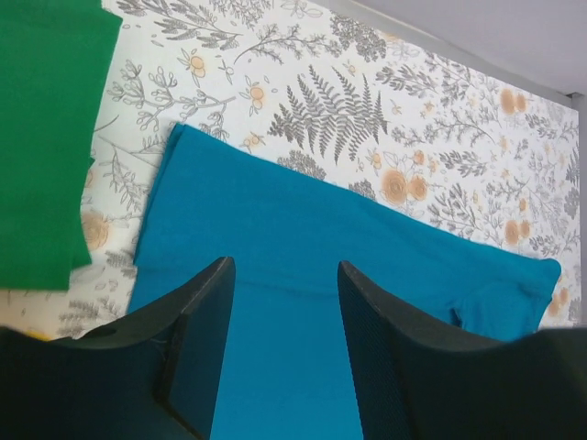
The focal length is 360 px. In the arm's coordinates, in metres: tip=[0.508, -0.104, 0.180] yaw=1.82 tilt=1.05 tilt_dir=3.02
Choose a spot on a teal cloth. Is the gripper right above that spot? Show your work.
Teal cloth: at (288, 225)
Going straight down, the gripper lands at: (177, 256)
Gap right in the picture ≈ 0.102 m
Gap up in the picture ≈ 0.028 m
Picture right, in the arm's axes = (cos(yaw), sin(yaw)) = (cos(1.82), sin(1.82)) = (-0.247, 0.969)
Picture up, in the arm's axes = (-sin(yaw), cos(yaw)) = (-0.969, -0.247)
Move = gap right · picture right + gap up · picture up = 0.102 · (-0.247, 0.969) + 0.028 · (-0.969, -0.247) = (-0.052, 0.092) m
Target = tip + move = (0.508, -0.104) + (-0.052, 0.092) = (0.456, -0.012) m
Length of the move = √((-0.052)² + 0.092²) = 0.106 m
Lined up (within 0.02 m)? 0.106 ≥ 0.02, so no
